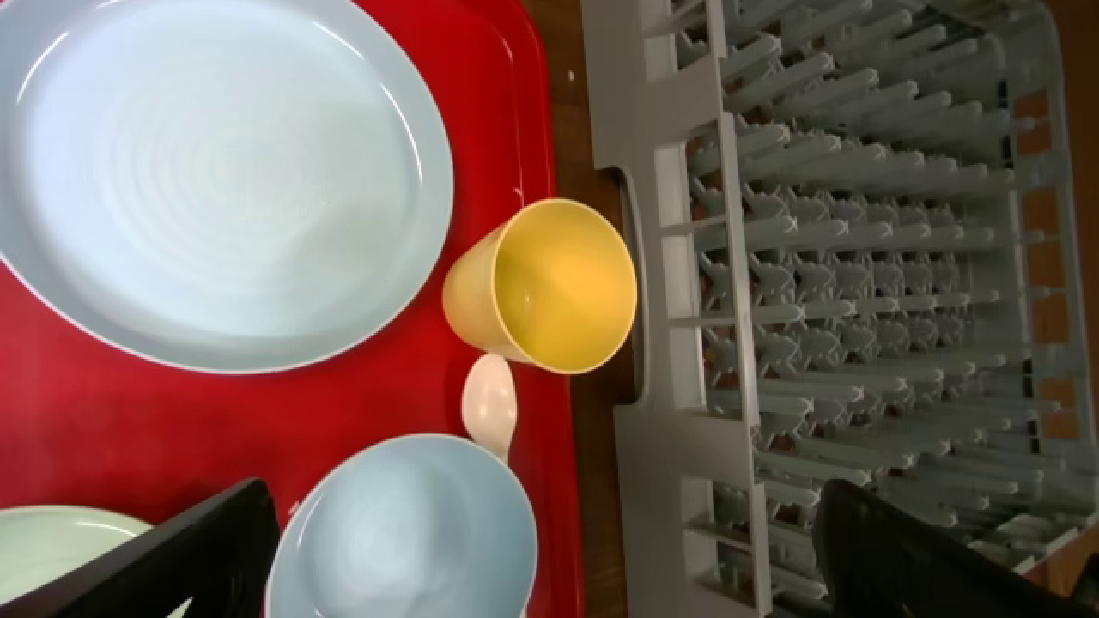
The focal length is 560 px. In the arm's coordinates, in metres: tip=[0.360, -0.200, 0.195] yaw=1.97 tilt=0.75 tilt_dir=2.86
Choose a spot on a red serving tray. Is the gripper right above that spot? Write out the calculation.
Red serving tray: at (131, 435)
Spot straight below the gripper: (335, 414)
Error right in the image ≈ -0.081 m
Error up in the image ≈ -0.006 m
Image right, in the arm's axes = (cos(yaw), sin(yaw)) = (cos(1.97), sin(1.97)) = (-0.389, 0.921)
Image up, in the arm's axes = (-sin(yaw), cos(yaw)) = (-0.921, -0.389)
Move = error right × image right + error up × image up = -0.081 × (-0.389, 0.921) + (-0.006) × (-0.921, -0.389) = (0.037, -0.072) m
New position = tip + move = (0.360, -0.200) + (0.037, -0.072) = (0.397, -0.272) m
Length of the move = √(0.037² + (-0.072)²) = 0.081 m
Lined up (within 0.02 m)? 0.081 ≥ 0.02, so no
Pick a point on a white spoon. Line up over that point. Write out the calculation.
White spoon: at (490, 409)
Spot straight below the gripper: (335, 414)
Error right in the image ≈ 0.077 m
Error up in the image ≈ 0.001 m
Image right, in the arm's axes = (cos(yaw), sin(yaw)) = (cos(1.97), sin(1.97)) = (-0.389, 0.921)
Image up, in the arm's axes = (-sin(yaw), cos(yaw)) = (-0.921, -0.389)
Move = error right × image right + error up × image up = 0.077 × (-0.389, 0.921) + 0.001 × (-0.921, -0.389) = (-0.031, 0.071) m
New position = tip + move = (0.360, -0.200) + (-0.031, 0.071) = (0.329, -0.129) m
Length of the move = √((-0.031)² + 0.071²) = 0.077 m
Lined up to begin with (within 0.02 m)? 0.077 ≥ 0.02, so no
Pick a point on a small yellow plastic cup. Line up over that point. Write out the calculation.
Small yellow plastic cup: at (540, 289)
Spot straight below the gripper: (335, 414)
Error right in the image ≈ 0.100 m
Error up in the image ≈ 0.066 m
Image right, in the arm's axes = (cos(yaw), sin(yaw)) = (cos(1.97), sin(1.97)) = (-0.389, 0.921)
Image up, in the arm's axes = (-sin(yaw), cos(yaw)) = (-0.921, -0.389)
Move = error right × image right + error up × image up = 0.100 × (-0.389, 0.921) + 0.066 × (-0.921, -0.389) = (-0.100, 0.066) m
New position = tip + move = (0.360, -0.200) + (-0.100, 0.066) = (0.260, -0.134) m
Length of the move = √((-0.100)² + 0.066²) = 0.120 m
Lined up to begin with (within 0.02 m)? 0.120 ≥ 0.02, so no
